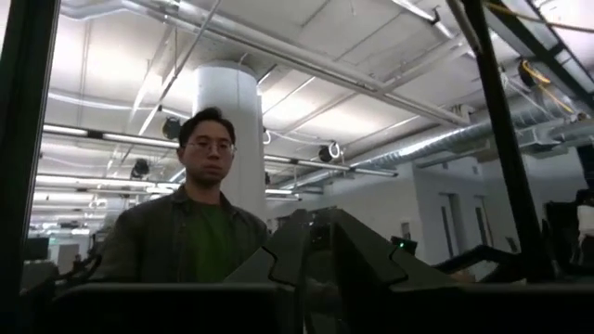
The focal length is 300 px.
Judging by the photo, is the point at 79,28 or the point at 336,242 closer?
the point at 336,242

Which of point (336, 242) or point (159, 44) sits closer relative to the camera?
point (336, 242)

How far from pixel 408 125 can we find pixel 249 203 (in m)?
3.63

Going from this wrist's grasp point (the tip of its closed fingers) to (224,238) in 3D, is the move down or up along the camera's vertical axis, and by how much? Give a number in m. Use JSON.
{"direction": "down", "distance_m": 0.182}

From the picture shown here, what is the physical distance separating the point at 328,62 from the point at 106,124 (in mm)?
3278

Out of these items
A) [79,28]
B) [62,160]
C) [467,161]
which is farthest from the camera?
[467,161]

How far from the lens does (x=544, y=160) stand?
5.24m

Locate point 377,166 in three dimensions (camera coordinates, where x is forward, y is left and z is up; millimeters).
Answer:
(6116, -1671, 63)

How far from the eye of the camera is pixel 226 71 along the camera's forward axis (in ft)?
10.86

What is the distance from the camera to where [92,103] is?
150.27 inches

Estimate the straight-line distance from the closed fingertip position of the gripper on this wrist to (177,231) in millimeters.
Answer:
815

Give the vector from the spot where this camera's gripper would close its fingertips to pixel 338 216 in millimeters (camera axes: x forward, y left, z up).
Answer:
(-11, -4, 3)

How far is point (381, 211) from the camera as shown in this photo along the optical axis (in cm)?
588.0

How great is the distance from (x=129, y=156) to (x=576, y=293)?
5.78 meters

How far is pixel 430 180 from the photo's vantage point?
5966 mm

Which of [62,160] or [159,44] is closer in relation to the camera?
[159,44]

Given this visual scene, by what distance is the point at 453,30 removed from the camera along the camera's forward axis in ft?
9.78

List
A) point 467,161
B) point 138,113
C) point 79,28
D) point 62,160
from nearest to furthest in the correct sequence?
point 79,28, point 138,113, point 62,160, point 467,161

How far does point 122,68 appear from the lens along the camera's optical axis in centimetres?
332.3

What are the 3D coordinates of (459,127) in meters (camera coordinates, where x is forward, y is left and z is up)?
(4.941, -2.713, 0.690)

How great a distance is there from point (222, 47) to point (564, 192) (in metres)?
5.76

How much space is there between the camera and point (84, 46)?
2.96 m

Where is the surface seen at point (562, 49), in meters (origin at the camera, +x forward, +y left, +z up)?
(2.111, -1.886, 0.843)

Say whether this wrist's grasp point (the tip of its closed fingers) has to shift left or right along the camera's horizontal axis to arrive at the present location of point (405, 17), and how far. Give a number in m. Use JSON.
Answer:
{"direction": "right", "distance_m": 1.040}

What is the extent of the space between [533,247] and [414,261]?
2.580ft

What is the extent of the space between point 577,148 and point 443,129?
7.371 ft

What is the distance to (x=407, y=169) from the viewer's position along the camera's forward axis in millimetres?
6048
